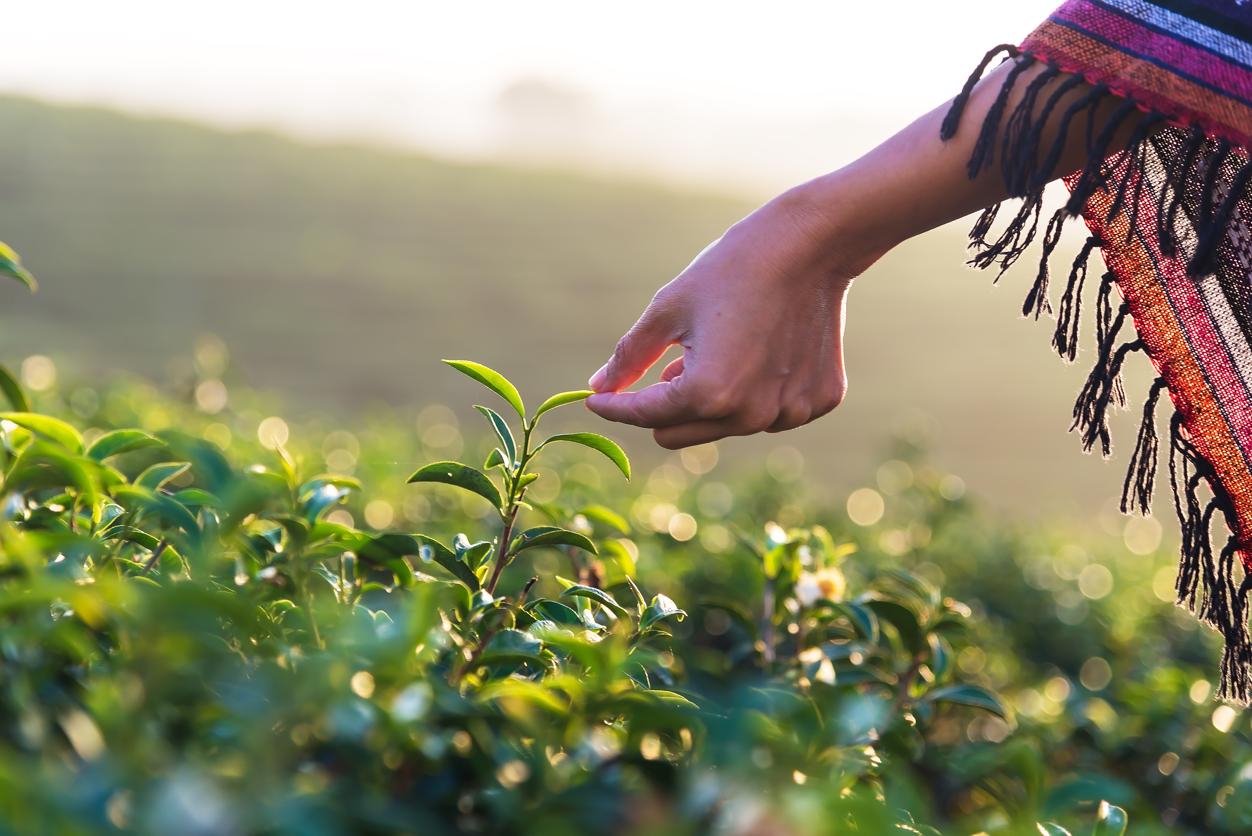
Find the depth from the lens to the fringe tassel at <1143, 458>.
About 55.4cm.

